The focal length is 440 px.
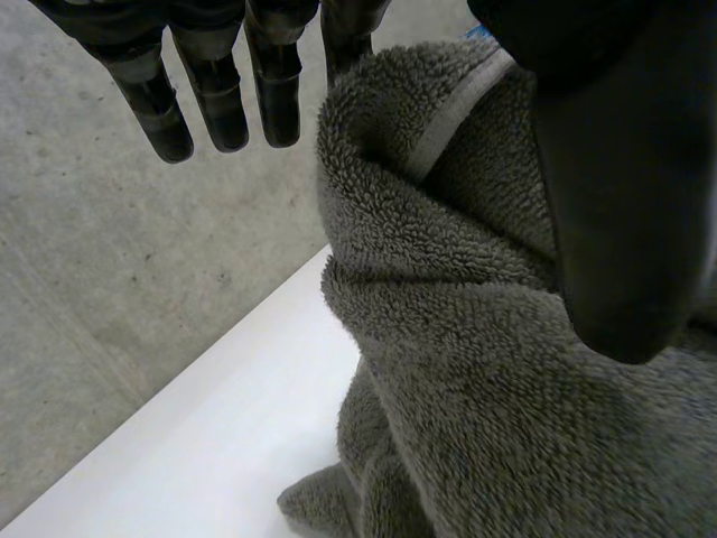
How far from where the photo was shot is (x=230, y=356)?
61.4cm

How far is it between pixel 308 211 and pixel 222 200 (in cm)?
17.7

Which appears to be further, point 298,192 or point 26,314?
point 298,192

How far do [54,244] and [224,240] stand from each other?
0.240 meters

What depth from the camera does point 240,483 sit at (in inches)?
14.08

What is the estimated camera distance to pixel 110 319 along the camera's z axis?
2.007 ft

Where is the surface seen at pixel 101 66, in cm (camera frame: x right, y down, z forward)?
(-38.0, -30.4, 64.2)

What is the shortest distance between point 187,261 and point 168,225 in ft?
0.203

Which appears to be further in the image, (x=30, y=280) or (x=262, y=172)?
(x=262, y=172)

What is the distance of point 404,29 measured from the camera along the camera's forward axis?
43.68 inches

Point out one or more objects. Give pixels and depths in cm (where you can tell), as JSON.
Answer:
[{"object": "towel", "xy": [471, 371]}, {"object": "tabletop", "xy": [225, 438], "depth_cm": 43.2}]

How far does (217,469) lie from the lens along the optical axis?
0.393 m

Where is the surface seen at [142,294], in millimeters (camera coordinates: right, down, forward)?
(-318, 32, 643)

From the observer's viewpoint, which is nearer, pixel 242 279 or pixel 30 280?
pixel 30 280

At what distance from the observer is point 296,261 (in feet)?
2.710

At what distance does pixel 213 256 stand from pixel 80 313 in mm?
208

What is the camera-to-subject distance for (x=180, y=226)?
69.2 cm

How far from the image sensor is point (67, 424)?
1.853 ft
